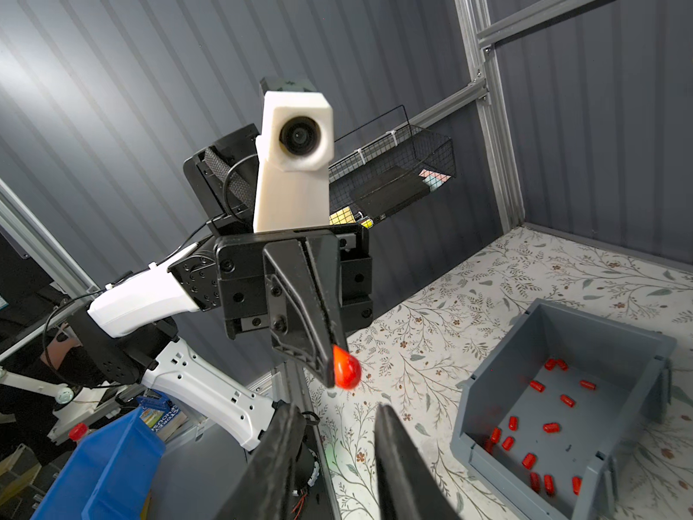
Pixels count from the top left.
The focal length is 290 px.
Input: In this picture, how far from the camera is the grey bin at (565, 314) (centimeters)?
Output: around 43.9cm
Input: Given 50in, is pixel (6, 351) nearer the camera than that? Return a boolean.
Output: true
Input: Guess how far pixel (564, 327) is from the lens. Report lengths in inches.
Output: around 17.8in
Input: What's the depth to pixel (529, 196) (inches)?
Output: around 32.0in
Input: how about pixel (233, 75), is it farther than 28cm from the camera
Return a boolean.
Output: true
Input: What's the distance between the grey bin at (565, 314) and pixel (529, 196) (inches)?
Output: around 18.8in
